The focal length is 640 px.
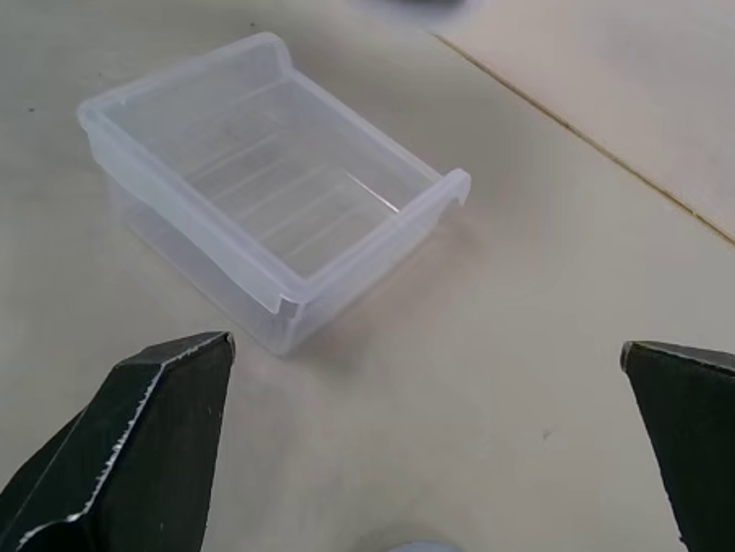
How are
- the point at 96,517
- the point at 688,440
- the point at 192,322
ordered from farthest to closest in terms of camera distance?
the point at 192,322 → the point at 688,440 → the point at 96,517

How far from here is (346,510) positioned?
190 millimetres

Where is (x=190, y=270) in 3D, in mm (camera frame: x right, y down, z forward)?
(-63, -2, 228)

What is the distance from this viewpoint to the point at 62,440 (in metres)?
0.07

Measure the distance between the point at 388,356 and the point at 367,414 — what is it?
25 mm

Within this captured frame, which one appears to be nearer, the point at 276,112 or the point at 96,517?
the point at 96,517

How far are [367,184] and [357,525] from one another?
0.459ft

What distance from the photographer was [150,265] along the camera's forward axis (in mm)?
232

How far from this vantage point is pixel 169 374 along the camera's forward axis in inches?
3.03

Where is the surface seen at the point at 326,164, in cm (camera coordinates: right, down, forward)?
(-1.7, -4.7, 27.3)

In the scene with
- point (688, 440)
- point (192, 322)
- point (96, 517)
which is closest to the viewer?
point (96, 517)

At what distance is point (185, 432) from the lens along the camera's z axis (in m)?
0.08

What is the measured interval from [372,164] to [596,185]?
0.12 metres

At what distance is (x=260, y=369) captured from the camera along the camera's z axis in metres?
0.21

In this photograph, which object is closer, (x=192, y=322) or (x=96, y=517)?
(x=96, y=517)

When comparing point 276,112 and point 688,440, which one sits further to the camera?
point 276,112

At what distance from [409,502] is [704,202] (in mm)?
235

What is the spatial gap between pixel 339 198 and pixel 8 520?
0.698 feet

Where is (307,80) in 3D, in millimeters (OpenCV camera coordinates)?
(-27, -88, 290)

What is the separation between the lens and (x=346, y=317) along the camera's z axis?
0.23m

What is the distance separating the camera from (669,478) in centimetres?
8.8

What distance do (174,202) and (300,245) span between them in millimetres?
51

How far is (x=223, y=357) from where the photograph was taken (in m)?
0.10
